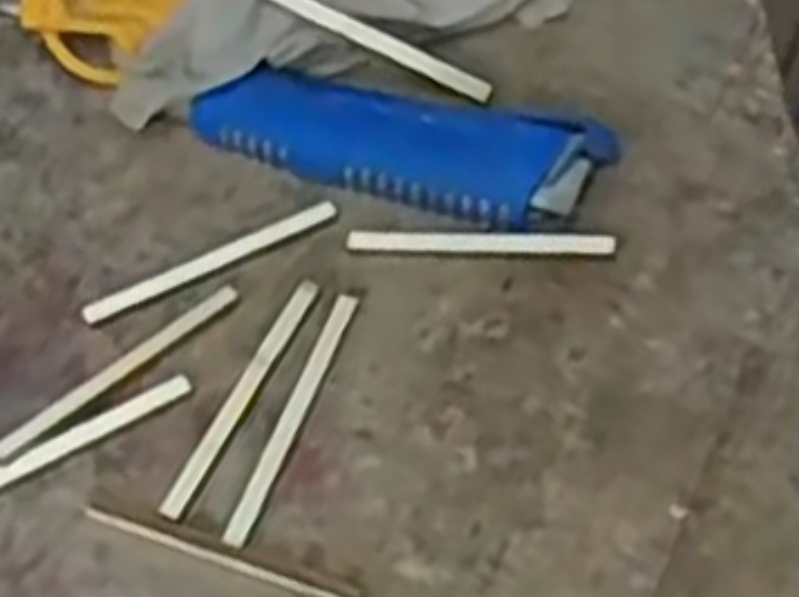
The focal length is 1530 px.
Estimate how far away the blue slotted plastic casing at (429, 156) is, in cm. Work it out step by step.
Edges: (188, 116), (590, 182)
Physical size: about 12.6 cm
Size in pixels = sqrt((590 - 188)^2 + (182 - 116)^2) = 407 px
Distance = focal length * physical size / size in pixels = 1530 * 12.6 / 407 = 47.4 cm
